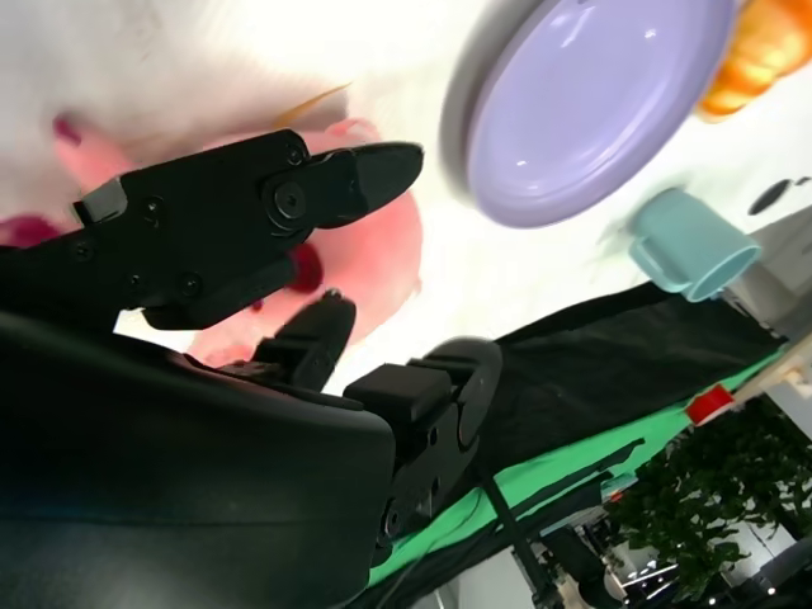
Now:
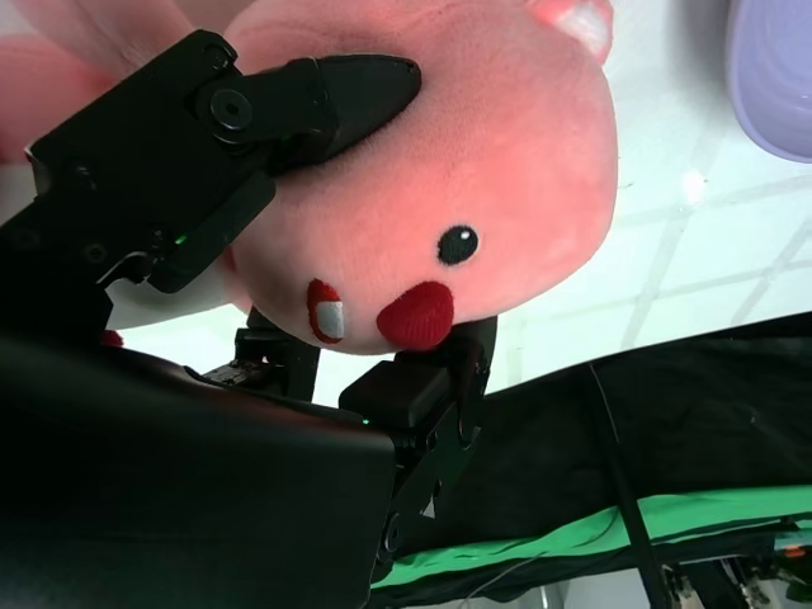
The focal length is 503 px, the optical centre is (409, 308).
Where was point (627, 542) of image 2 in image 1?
[494, 515]
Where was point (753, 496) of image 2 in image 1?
[570, 451]
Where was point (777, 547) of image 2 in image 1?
[603, 496]
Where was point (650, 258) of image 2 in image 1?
[459, 289]
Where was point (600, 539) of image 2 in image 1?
[472, 517]
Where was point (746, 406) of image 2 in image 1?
[553, 385]
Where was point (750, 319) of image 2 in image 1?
[532, 318]
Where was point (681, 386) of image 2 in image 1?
[507, 380]
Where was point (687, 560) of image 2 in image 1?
[545, 527]
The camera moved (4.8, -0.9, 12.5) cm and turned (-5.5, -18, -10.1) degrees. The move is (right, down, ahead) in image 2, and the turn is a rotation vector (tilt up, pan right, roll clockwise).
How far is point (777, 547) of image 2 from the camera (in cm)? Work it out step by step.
Match in image 1: (603, 496)
Lens distortion: small
Without the rotation = (603, 496) rotated by (5.5, 18, 10.1) degrees = (763, 521)
Disparity in y = 521 − 547 = -26 px
Pixels from centre = 521 − 308 = 213 px
Depth = (focal length × move down − pixels from centre × move ahead) / disparity = (503 × (-0.9) − 213 × 12.5) / (-26) = (-452.7 − 2662.5) / (-26) = -3115.2 / (-26) = 119.8 cm
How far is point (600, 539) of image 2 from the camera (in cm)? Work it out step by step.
Match in image 1: (472, 517)
Lens distortion: small
Without the rotation = (472, 517) rotated by (5.5, 18, 10.1) degrees = (601, 499)
Disparity in y = 499 − 539 = -40 px
Pixels from centre = 499 − 308 = 191 px
Depth = (focal length × move down − pixels from centre × move ahead) / disparity = (503 × (-0.9) − 191 × 12.5) / (-40) = (-452.7 − 2387.5) / (-40) = -2840.2 / (-40) = 71.0 cm
